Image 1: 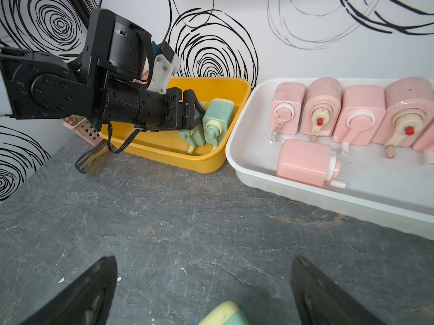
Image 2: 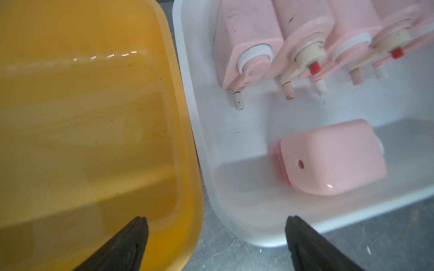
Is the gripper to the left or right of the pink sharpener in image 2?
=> left
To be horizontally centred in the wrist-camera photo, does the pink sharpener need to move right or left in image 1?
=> left
